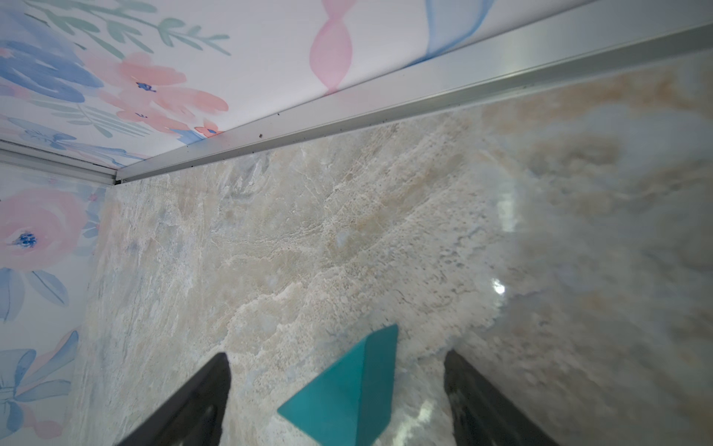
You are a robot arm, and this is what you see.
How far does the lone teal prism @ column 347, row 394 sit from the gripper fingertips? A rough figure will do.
It measures 1 cm.

